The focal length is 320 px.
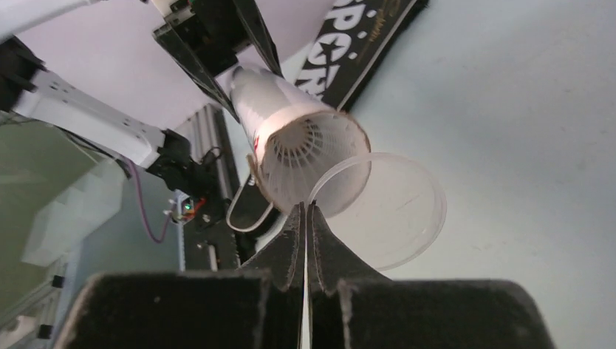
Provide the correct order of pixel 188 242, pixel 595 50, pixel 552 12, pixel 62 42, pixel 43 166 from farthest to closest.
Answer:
pixel 43 166, pixel 62 42, pixel 188 242, pixel 552 12, pixel 595 50

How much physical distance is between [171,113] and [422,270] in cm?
77.0

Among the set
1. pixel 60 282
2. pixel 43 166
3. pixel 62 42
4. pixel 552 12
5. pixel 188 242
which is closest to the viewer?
pixel 552 12

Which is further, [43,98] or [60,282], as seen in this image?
[60,282]

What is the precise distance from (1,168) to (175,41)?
1.670 m

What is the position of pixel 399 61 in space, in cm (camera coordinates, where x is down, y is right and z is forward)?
(-21.3, 17.4, 59.9)

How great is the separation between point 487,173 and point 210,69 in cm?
37.6

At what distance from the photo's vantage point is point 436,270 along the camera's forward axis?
38.2 centimetres

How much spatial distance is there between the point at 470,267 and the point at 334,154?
0.263 meters

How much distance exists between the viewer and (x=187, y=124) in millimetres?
891

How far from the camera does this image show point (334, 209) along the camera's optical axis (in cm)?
17.7

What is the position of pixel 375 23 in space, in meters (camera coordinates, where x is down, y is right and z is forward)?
(-0.320, 0.143, 0.668)

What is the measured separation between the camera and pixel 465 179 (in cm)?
42.2

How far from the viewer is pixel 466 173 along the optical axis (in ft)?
1.397

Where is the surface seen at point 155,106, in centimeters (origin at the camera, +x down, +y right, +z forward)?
(-18.4, -41.0, 85.4)

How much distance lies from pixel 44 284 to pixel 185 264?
471 millimetres

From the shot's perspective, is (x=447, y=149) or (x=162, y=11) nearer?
(x=162, y=11)

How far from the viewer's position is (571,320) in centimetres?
30.0

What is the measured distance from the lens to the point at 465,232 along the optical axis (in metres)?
0.388

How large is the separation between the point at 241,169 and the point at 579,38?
0.599 m

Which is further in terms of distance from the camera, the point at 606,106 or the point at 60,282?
the point at 60,282

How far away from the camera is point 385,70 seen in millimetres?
606

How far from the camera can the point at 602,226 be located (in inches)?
12.81
